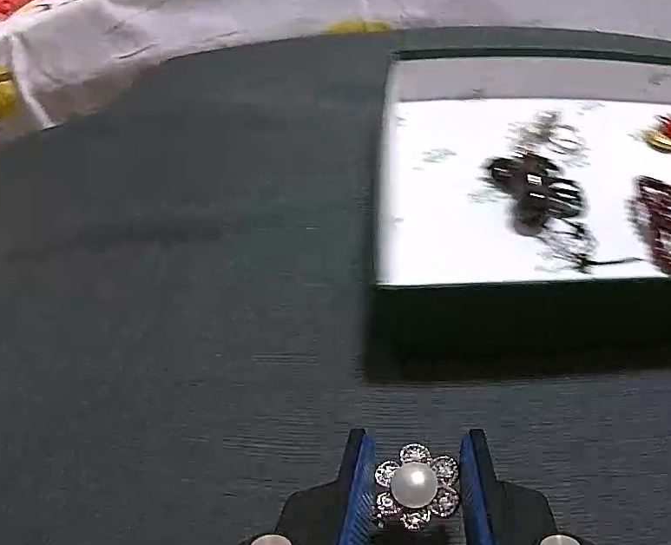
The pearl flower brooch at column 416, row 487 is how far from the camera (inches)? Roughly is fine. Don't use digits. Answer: four inches
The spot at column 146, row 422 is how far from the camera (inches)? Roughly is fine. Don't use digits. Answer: seven inches
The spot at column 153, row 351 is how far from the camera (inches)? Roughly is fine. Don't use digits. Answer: eight inches
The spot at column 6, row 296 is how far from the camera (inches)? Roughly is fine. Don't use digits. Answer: ten inches
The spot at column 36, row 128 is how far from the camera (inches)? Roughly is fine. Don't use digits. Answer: twenty-seven inches
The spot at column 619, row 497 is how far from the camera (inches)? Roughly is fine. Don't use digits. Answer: five inches
